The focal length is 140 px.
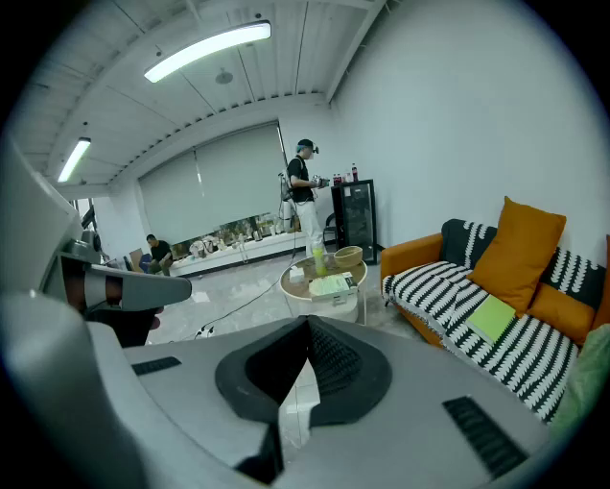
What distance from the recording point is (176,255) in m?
2.699

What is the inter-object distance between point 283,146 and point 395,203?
2136 mm

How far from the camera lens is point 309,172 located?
7.842 feet

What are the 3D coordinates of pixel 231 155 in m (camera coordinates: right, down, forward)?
(-1.419, -1.718, 2.371)

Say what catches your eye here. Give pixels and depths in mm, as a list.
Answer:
- book [330, 283]: 762 mm

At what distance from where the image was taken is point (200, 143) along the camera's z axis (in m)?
2.205

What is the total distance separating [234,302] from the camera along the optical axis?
1.632m

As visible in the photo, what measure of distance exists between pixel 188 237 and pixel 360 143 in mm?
3678

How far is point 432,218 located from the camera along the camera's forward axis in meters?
1.029

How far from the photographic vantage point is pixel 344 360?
0.063 metres

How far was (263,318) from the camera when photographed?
127.8 cm

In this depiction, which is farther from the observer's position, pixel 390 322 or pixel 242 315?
pixel 242 315

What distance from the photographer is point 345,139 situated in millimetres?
2159

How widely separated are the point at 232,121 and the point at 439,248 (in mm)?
3388

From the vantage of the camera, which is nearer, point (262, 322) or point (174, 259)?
point (262, 322)

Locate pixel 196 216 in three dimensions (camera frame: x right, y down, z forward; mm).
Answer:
(-2248, -573, 2570)

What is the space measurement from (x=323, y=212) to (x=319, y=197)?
0.286m

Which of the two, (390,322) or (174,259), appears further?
(174,259)
